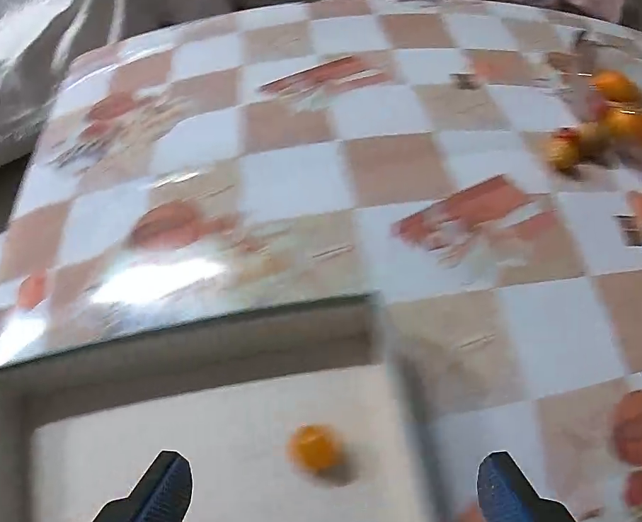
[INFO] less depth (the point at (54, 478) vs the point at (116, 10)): point at (54, 478)
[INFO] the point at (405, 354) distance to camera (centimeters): 20.7
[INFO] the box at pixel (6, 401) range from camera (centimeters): 18.6
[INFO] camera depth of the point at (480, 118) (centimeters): 30.4
